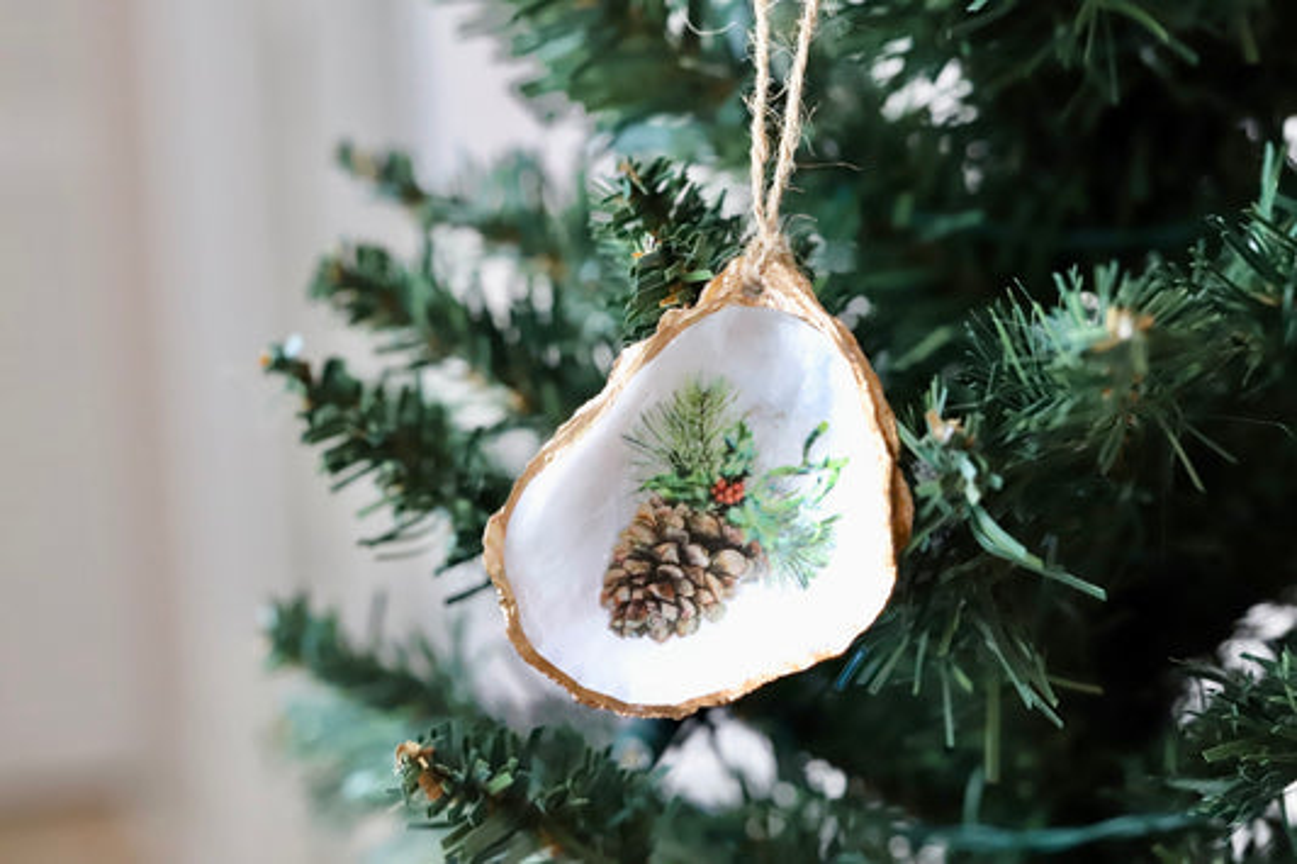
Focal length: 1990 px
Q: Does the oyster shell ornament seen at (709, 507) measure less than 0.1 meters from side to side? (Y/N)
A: Y.
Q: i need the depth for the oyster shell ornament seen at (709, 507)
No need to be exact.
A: About 0.31 meters.
